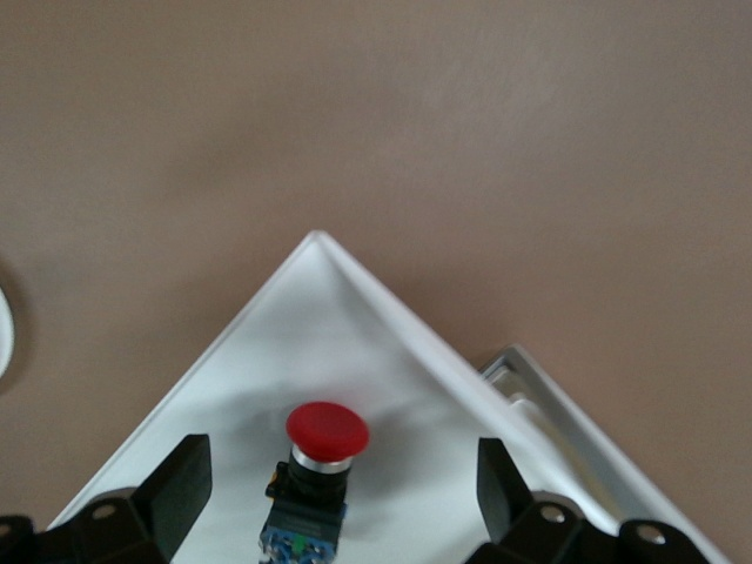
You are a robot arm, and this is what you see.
TCP to the red button located at (327, 429) along tool axis (cm):
4.0
required lateral move for the red button located at (327, 429):
left
